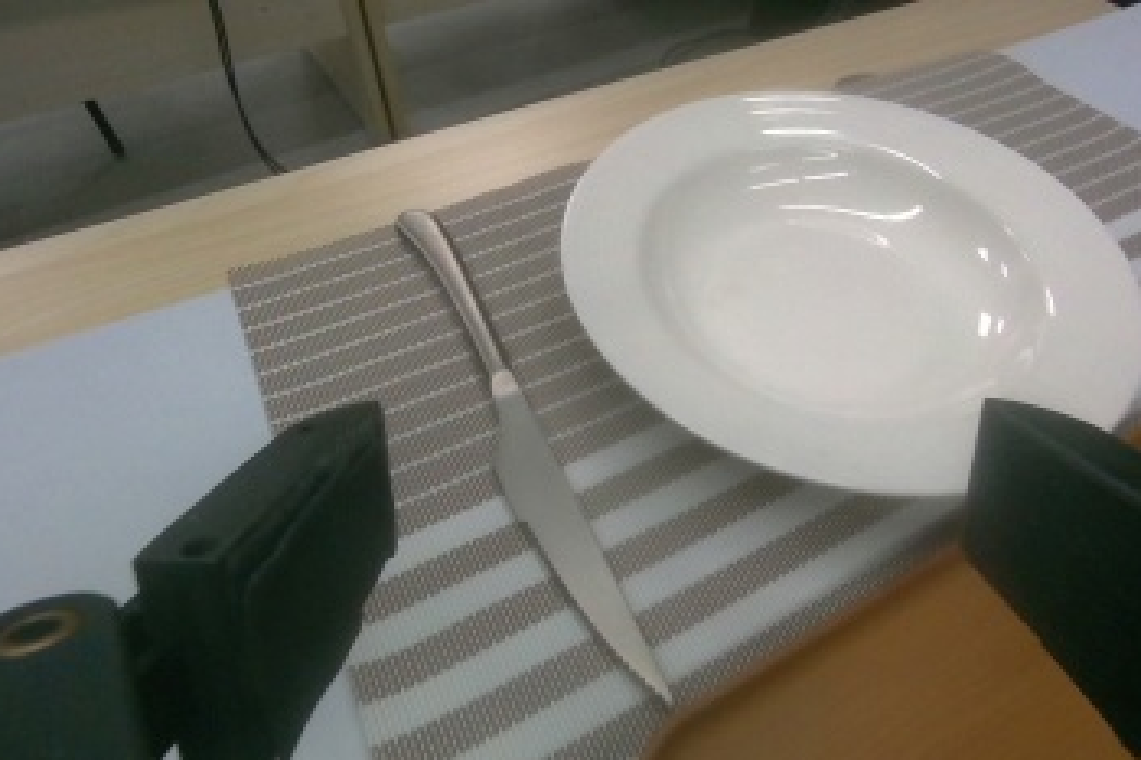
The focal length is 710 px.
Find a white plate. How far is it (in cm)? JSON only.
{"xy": [842, 275], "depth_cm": 29.5}
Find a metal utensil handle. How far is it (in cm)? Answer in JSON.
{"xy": [418, 226], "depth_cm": 30.6}
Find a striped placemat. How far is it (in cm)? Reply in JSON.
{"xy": [497, 696], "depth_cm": 19.6}
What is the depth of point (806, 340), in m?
0.273
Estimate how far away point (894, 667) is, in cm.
20.0
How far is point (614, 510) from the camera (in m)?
0.233
